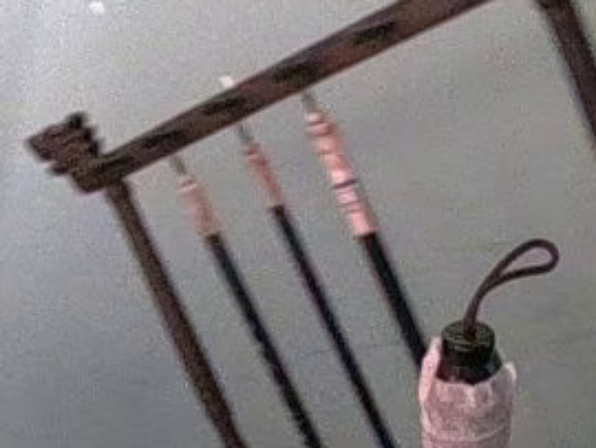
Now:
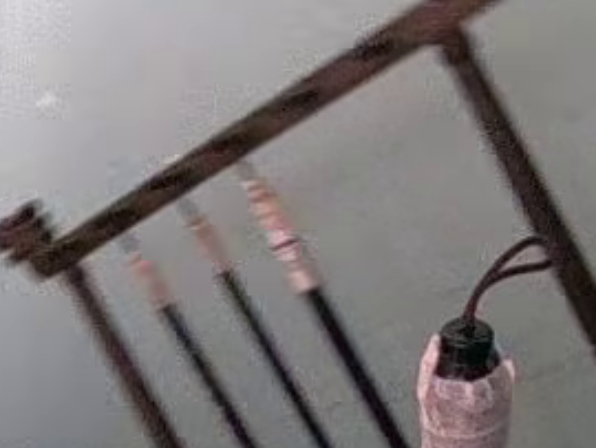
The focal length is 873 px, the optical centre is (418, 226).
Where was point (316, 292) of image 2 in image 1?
[371, 237]
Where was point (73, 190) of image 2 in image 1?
[126, 101]
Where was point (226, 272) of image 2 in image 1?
[278, 206]
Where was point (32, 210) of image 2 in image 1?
[79, 121]
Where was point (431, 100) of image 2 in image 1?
[518, 44]
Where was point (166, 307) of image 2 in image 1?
[213, 236]
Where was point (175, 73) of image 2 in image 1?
out of view
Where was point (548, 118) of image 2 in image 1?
out of view
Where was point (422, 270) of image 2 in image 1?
[477, 219]
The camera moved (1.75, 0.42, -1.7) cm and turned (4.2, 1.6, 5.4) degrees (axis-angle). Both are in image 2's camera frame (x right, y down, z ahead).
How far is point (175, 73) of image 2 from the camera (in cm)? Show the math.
Same point in image 1: out of view, so can't triangulate
Depth by eye ≈ 51.9 cm
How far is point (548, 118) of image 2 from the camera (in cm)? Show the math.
Same point in image 1: out of view, so can't triangulate
Depth by eye ≈ 41.2 cm
